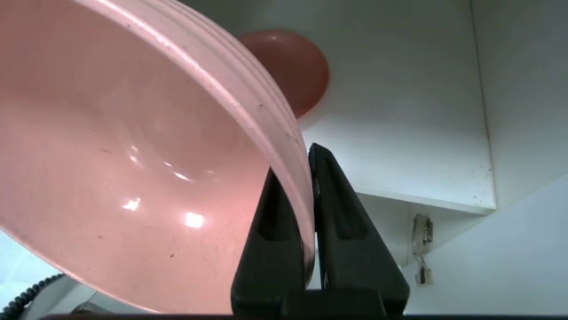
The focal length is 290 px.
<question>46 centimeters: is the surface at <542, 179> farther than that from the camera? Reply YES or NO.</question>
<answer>NO</answer>
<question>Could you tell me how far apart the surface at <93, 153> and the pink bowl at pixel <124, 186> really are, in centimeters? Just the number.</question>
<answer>2.3</answer>
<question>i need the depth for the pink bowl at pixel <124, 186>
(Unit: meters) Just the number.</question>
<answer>0.156</answer>
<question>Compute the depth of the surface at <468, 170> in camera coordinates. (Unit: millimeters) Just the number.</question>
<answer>275</answer>
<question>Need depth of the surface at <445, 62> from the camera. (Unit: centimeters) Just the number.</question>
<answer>32.8</answer>
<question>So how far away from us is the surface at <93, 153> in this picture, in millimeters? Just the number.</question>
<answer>146</answer>
